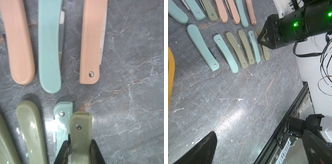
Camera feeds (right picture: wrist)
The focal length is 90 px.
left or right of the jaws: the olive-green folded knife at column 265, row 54 Right
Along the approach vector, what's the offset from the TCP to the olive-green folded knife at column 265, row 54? Approximately 29.0 cm
